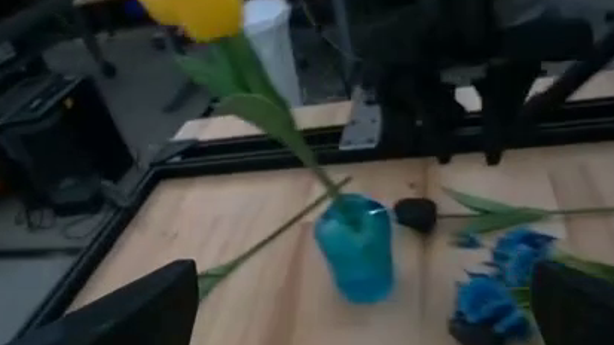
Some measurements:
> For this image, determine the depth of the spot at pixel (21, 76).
345.4 cm
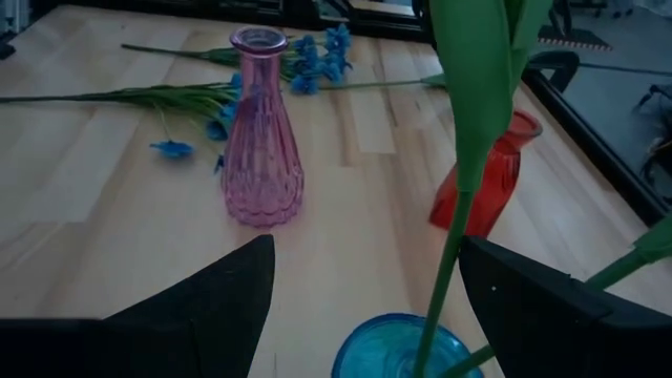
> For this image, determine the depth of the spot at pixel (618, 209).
35.7 cm
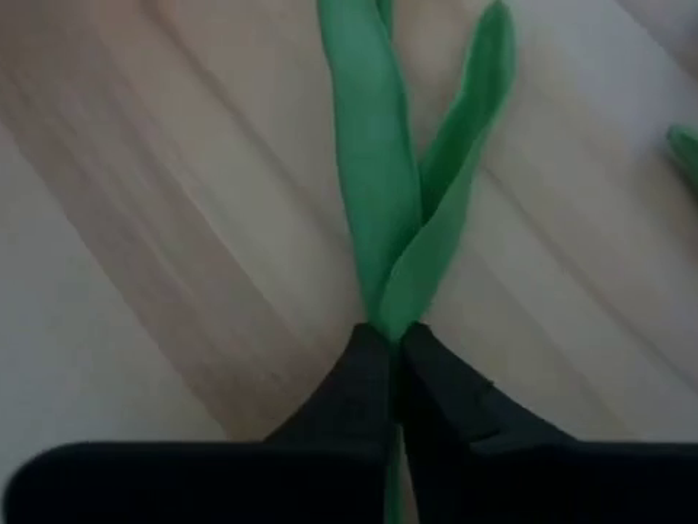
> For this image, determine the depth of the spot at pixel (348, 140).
10.1 cm
